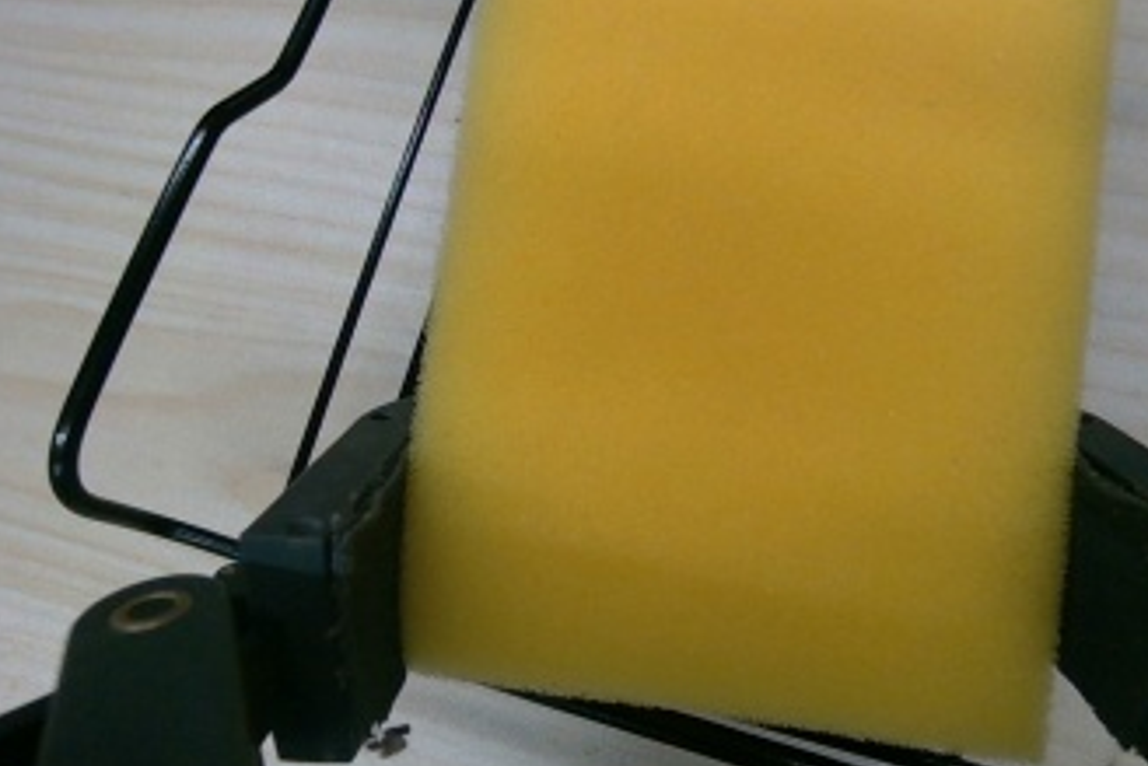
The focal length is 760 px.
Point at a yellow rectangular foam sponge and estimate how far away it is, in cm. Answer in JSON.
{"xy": [740, 452], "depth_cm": 7.6}
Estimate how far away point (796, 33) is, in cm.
7.7
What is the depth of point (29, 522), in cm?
15.8
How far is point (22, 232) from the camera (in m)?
0.173
